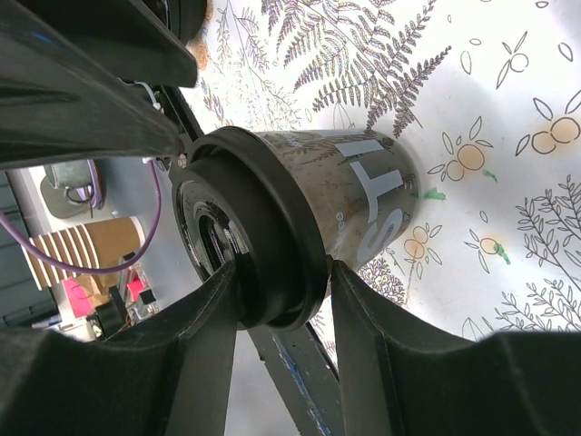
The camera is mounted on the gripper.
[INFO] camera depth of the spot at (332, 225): 5.2 inches
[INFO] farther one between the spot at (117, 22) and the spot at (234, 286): the spot at (117, 22)
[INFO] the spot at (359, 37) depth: 7.5 inches
